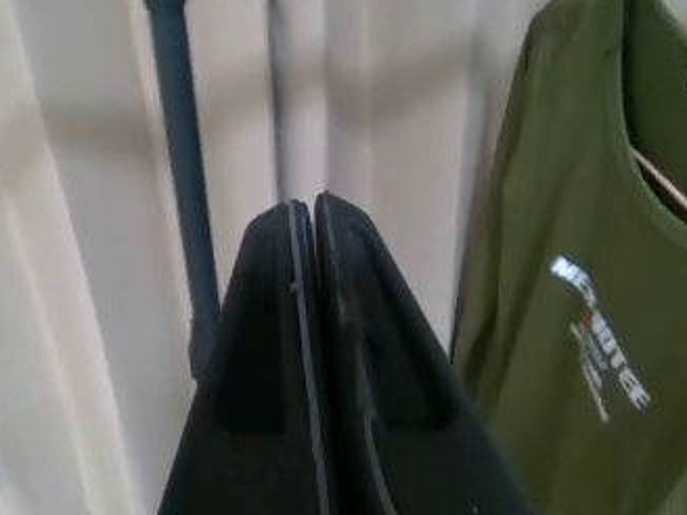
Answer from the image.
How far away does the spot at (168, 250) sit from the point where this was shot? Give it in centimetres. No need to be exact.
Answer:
75 centimetres.
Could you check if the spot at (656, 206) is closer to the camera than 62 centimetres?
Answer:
Yes.
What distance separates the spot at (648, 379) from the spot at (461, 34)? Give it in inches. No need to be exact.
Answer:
14 inches.
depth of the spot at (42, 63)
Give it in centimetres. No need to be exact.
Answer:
55 centimetres.
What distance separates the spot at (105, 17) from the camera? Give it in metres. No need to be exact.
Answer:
0.58 metres.
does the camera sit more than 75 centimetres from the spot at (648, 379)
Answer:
No.
